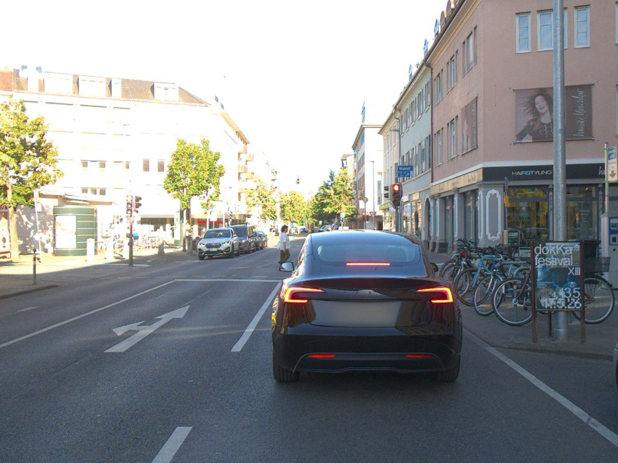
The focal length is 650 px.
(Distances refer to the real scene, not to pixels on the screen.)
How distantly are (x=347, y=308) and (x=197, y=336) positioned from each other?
163 inches

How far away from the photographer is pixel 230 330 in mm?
9827

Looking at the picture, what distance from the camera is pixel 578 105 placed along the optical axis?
84.2 feet

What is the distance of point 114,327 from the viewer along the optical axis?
10.3m

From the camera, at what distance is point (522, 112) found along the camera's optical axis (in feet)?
86.8

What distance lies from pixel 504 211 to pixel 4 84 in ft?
230

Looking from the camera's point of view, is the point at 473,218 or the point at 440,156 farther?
the point at 440,156

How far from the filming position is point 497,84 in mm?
26826

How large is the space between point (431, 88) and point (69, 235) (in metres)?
22.6

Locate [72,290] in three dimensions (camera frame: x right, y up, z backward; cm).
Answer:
(-633, -150, -1795)

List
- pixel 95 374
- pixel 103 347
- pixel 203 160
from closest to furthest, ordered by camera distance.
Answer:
pixel 95 374
pixel 103 347
pixel 203 160

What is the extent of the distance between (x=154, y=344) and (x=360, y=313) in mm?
3957

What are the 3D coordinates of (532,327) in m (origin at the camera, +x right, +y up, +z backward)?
(3.33, -1.38, -9.63)

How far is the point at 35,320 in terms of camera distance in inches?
460

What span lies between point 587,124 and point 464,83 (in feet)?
22.5

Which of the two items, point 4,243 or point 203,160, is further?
point 203,160

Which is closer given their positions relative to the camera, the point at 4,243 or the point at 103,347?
the point at 103,347

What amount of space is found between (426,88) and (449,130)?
836cm

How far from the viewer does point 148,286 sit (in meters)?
17.9

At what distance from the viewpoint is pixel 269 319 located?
10.9m

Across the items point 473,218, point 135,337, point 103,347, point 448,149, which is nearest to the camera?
point 103,347

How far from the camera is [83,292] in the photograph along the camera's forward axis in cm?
1686

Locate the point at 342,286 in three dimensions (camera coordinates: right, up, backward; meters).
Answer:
(0.29, -0.46, -5.78)
